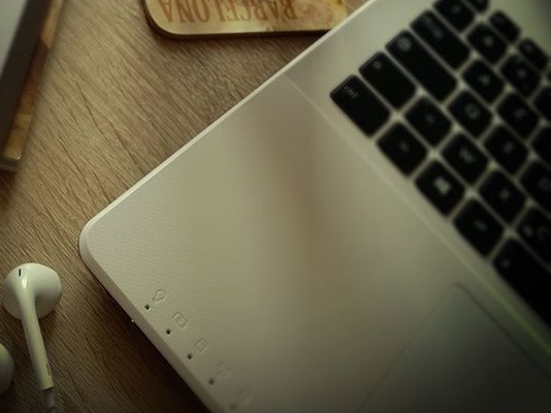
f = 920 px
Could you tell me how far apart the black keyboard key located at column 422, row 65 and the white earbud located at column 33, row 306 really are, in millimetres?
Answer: 175
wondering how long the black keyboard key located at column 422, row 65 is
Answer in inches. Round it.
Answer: 1
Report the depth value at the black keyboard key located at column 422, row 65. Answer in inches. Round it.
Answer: 14
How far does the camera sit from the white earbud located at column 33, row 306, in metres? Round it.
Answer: 0.26
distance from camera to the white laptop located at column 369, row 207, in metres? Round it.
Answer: 0.32
